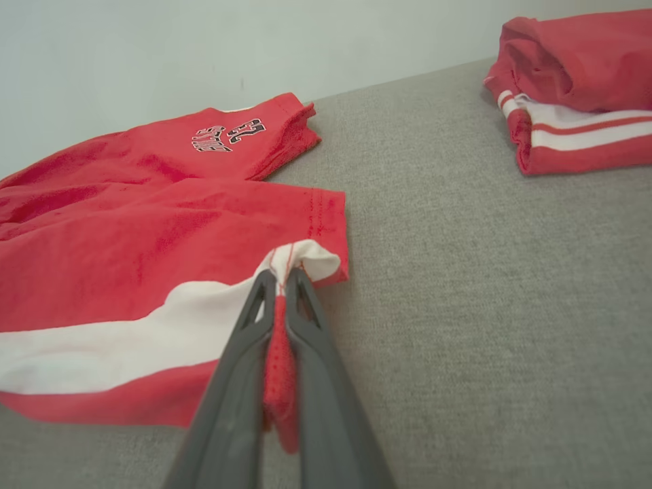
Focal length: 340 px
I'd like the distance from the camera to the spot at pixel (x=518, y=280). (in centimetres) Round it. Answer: 15 centimetres
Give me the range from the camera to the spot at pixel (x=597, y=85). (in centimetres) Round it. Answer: 17 centimetres
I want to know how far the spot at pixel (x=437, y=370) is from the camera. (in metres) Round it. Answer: 0.13 metres
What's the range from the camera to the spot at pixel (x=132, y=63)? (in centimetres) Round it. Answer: 50 centimetres
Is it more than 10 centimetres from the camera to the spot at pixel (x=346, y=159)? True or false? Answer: true
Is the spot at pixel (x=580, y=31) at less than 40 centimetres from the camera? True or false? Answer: true
